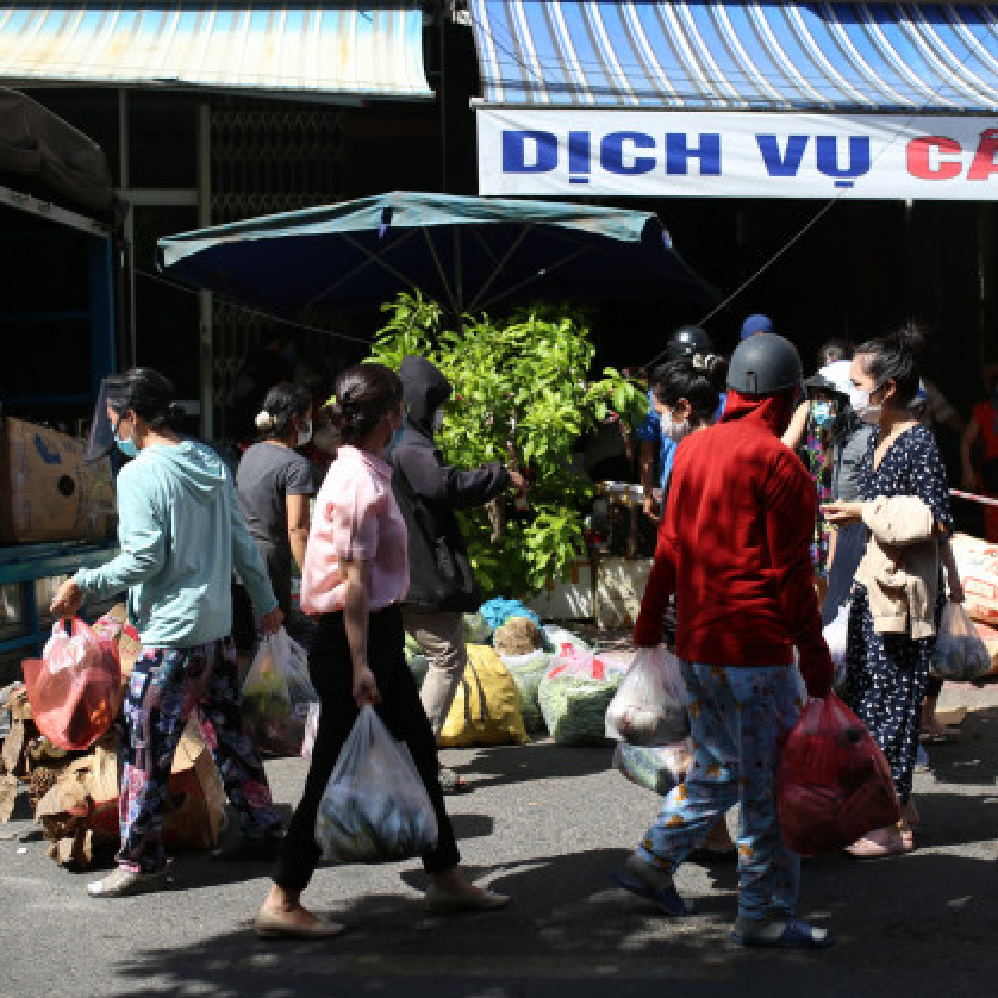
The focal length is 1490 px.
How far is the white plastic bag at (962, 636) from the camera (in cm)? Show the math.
Endpoints: (958, 603), (958, 681)
Physical size ≈ 31.3 cm
Size in the image = 681 - 603 = 78 px
Depth = focal length × physical size / size in the image = 1490 × 31.3 / 78 = 597.9 cm
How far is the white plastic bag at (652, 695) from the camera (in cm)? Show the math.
Endpoints: (647, 648), (647, 746)
Physical size ≈ 31.2 cm
Size in the image = 746 - 648 = 98 px
Depth = focal length × physical size / size in the image = 1490 × 31.2 / 98 = 474.4 cm
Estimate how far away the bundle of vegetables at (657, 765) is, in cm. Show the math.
Endpoints: (613, 761), (691, 761)
Physical size ≈ 27.3 cm
Size in the image = 691 - 613 = 78 px
Depth = focal length × physical size / size in the image = 1490 × 27.3 / 78 = 521.5 cm
